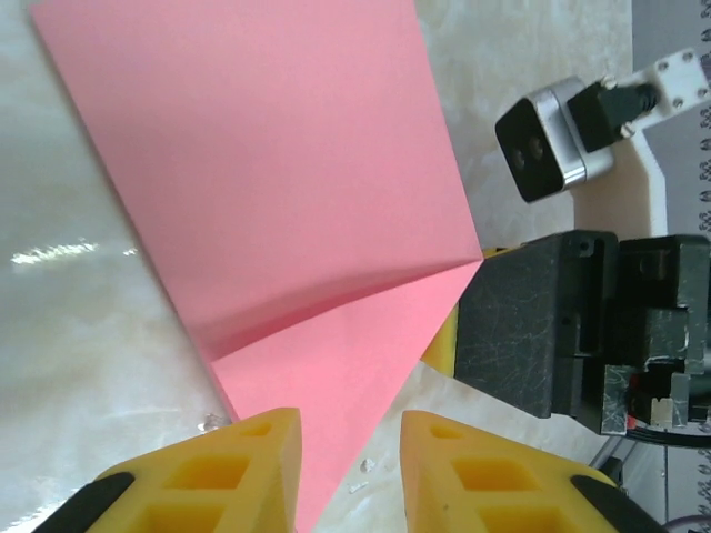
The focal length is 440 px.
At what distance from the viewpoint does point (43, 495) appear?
0.11 meters

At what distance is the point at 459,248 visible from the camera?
0.467ft

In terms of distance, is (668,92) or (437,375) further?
(437,375)

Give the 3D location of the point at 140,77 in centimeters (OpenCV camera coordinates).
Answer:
(-5.7, -5.3, 11.9)

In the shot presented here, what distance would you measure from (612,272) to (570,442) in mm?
280

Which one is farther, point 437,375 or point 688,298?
point 437,375

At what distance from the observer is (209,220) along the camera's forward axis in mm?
129

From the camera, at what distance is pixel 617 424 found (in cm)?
13.4

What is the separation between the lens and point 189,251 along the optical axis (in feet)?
0.42

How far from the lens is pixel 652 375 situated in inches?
5.10

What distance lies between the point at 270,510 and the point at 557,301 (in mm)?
110

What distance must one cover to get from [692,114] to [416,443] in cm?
61.4

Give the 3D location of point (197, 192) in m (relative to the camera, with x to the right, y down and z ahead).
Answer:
(-0.044, -0.023, 0.127)

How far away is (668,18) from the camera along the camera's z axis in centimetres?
50.3

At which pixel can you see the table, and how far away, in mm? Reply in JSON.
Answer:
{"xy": [78, 322], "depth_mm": 117}

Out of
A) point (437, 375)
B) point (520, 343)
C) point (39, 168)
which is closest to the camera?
point (39, 168)

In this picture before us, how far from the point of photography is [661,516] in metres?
0.59

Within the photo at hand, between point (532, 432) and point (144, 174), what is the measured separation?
0.988ft
